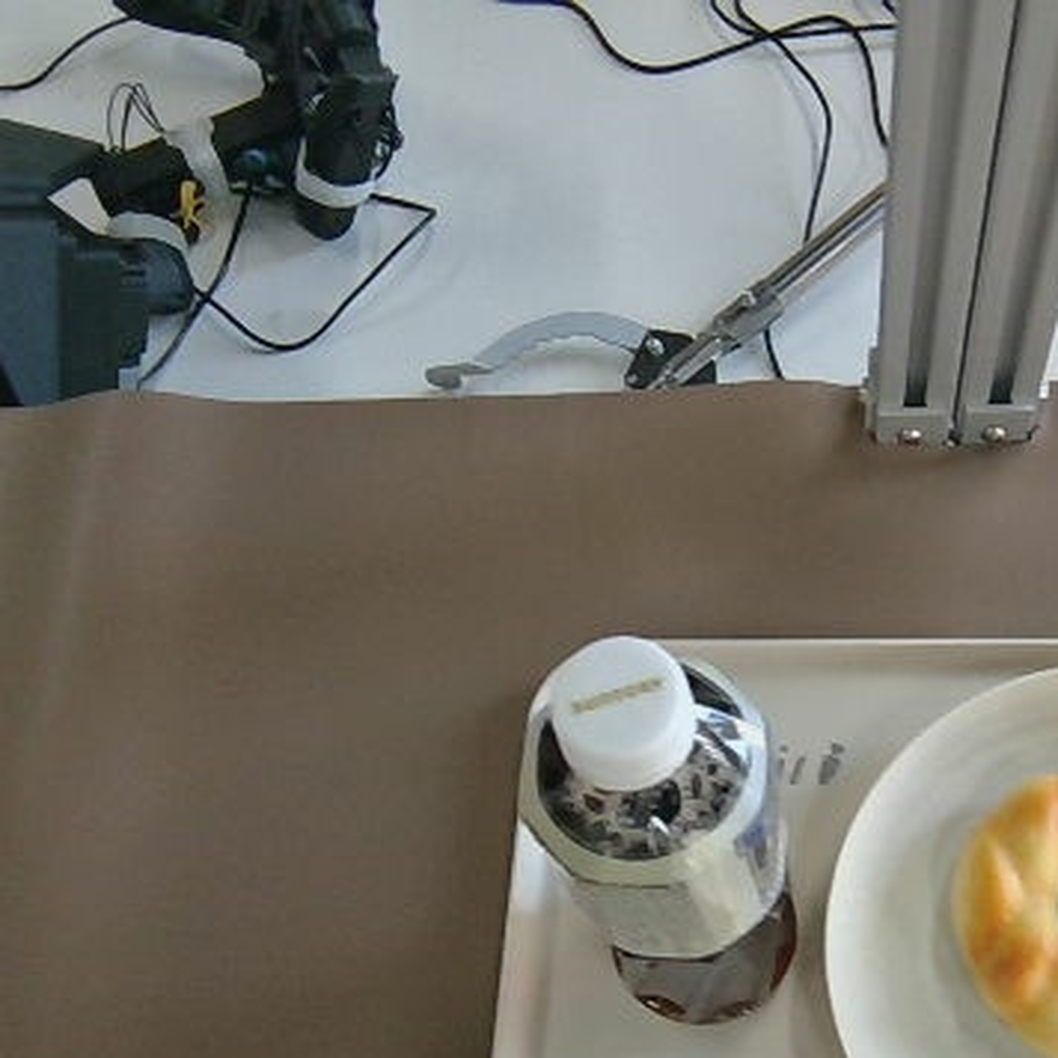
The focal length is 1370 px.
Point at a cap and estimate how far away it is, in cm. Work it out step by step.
Location: (619, 690)
Opposite edges: (622, 637), (622, 789)
Size in the image = 789 - 637 = 152 px
Physical size ≈ 3.7 cm
Depth = focal length · physical size / size in the image = 1370 · 3.7 / 152 = 33.3 cm
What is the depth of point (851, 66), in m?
0.769
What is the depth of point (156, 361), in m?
0.737
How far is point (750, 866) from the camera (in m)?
0.377
